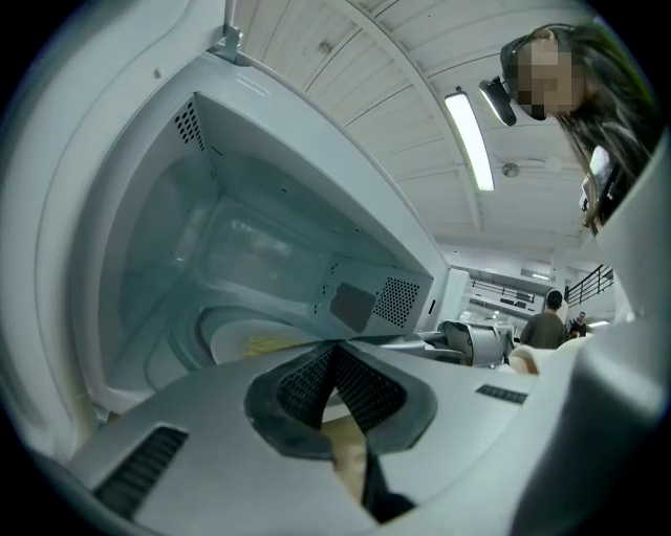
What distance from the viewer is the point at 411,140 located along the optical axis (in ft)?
5.63

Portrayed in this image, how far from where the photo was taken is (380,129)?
1.77 m

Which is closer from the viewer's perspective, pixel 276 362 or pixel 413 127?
pixel 276 362

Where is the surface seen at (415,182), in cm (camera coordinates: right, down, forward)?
(142.1, -151.1, 245.8)

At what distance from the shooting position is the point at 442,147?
60.23 inches

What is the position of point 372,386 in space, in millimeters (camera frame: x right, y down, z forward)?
(19, 62, 69)

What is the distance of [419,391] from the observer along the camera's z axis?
0.05 m

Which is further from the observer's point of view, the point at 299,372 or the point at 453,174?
the point at 453,174

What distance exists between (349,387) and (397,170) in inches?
122.07

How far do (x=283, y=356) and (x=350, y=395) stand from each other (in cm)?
5.1

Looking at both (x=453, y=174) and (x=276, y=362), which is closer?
(x=276, y=362)

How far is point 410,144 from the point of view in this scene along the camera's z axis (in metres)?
1.79

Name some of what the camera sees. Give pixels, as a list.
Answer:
- food (258, 341)

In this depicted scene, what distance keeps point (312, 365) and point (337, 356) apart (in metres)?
0.02

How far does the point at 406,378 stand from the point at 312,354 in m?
0.05

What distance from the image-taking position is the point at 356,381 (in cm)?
8.0

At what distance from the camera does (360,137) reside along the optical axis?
6.823 feet

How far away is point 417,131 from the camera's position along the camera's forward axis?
1.52 meters
